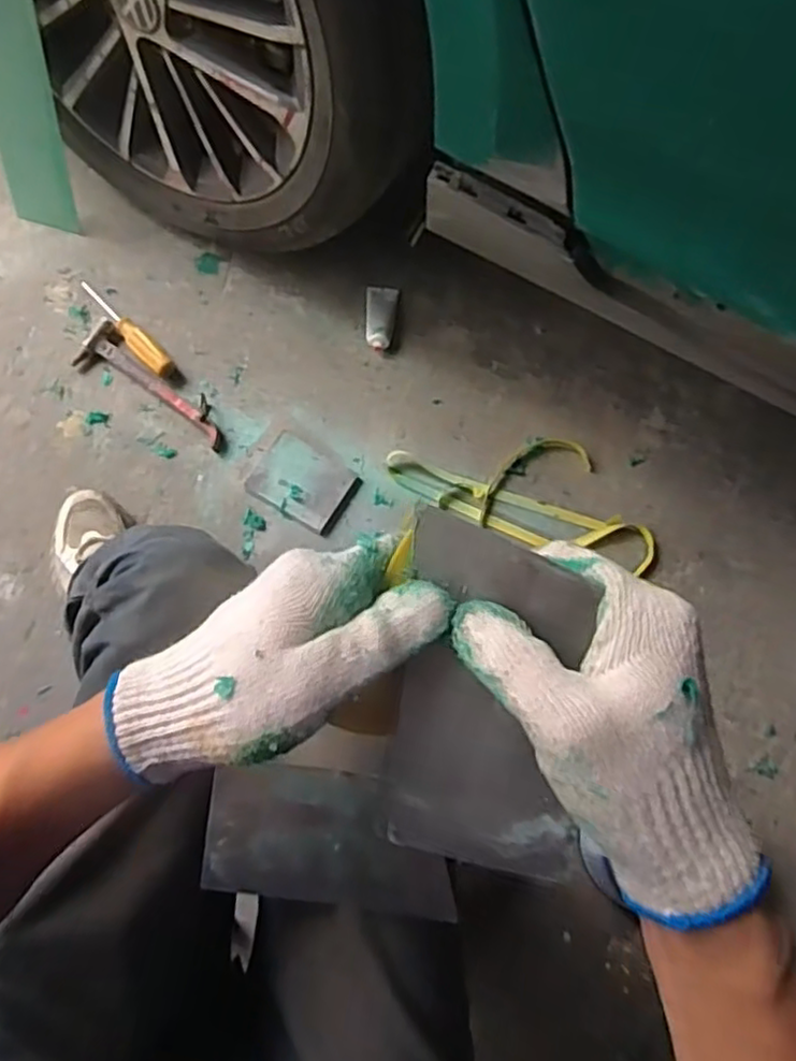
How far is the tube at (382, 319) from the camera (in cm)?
102.2
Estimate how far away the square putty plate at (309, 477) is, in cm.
94.5
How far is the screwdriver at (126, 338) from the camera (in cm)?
98.5
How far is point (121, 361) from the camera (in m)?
0.96
